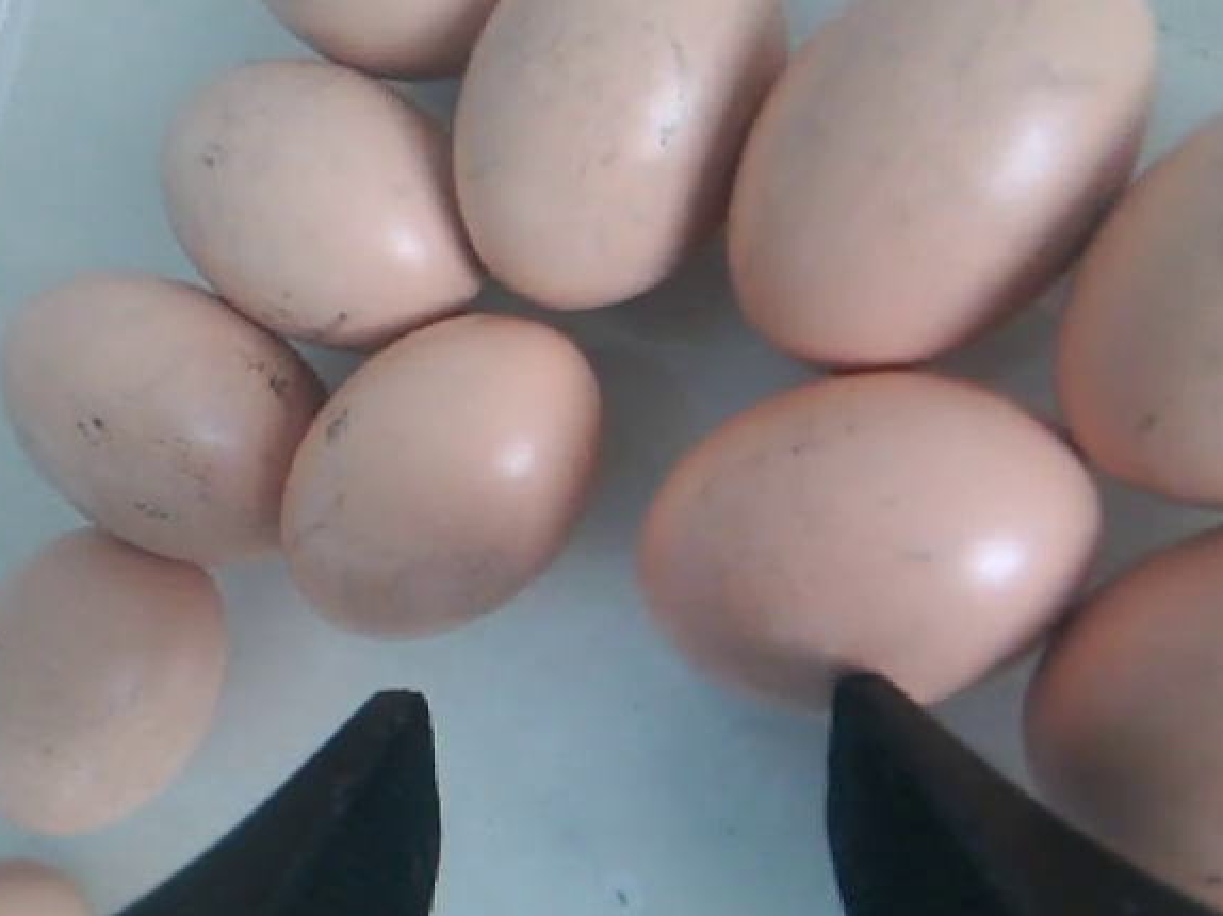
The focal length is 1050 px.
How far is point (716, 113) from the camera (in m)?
0.133
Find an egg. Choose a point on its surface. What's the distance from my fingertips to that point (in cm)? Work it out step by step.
Where the fingertips would meet: pixel (630, 765), depth ≈ 12.0 cm
Egg: pixel (868, 531), depth ≈ 11.7 cm
Forward = object depth - fingertip depth = 11.7 - 12.0 = -0.3 cm
Right of the fingertips ≈ 2.7 cm
Down from the fingertips ≈ -2.7 cm
Distance = sqrt(forward^2 + right^2 + down^2) = sqrt((-0.3)^2 + 2.7^2 + (-2.7)^2) = 3.8 cm
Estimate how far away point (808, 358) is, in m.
0.135
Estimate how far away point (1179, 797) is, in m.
0.107
